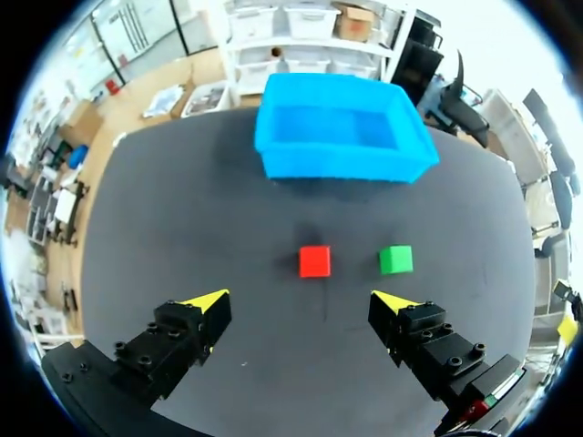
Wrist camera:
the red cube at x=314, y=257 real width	31mm.
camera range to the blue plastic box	286mm.
